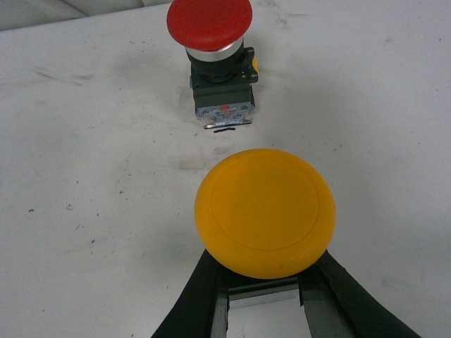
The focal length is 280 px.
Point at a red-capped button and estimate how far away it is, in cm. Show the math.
Location: (202, 24)
Opposite edges: (168, 25), (249, 25)
Size in the image = 249 - 168 = 81 px
True size ≈ 3.5 cm
Distance from the camera = focal length · true size / size in the image = 280 · 3.5 / 81 = 12.1 cm
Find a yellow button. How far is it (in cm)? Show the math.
Location: (265, 207)
Opposite edges: (194, 214), (335, 214)
Size in the image = 335 - 194 = 141 px
True size ≈ 3.7 cm
Distance from the camera = focal length · true size / size in the image = 280 · 3.7 / 141 = 7.3 cm
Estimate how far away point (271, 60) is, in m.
0.202
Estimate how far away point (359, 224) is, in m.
0.154
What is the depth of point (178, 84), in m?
0.202
